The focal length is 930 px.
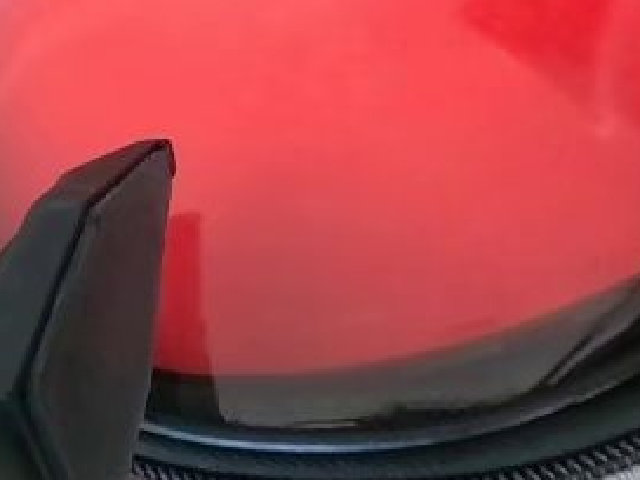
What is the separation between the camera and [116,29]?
0.16 m

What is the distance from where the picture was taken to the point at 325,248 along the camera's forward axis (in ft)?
0.44

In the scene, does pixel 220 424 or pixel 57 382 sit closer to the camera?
pixel 57 382

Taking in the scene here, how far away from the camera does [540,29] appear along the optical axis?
14.1 centimetres

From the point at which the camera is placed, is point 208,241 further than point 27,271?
Yes

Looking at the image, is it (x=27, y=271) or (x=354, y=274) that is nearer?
(x=27, y=271)

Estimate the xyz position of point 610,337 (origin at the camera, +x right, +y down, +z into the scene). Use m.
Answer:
(0.038, 0.013, 0.121)

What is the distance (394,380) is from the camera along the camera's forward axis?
12.6 centimetres

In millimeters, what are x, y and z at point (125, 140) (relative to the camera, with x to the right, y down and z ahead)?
(-31, -16, 150)

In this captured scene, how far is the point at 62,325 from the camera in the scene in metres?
0.09

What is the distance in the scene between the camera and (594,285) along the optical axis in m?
0.12

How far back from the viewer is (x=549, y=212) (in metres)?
0.13

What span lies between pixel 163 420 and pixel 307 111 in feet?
0.17

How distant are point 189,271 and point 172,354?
0.041 feet

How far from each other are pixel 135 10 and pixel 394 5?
46 mm

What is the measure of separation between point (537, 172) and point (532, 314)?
0.82 inches

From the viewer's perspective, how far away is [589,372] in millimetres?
120

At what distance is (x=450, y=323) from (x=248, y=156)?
0.04 m

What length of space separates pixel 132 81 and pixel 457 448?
3.13 inches

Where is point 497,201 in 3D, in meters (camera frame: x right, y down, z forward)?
(0.026, -0.006, 0.132)

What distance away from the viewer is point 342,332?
0.13m
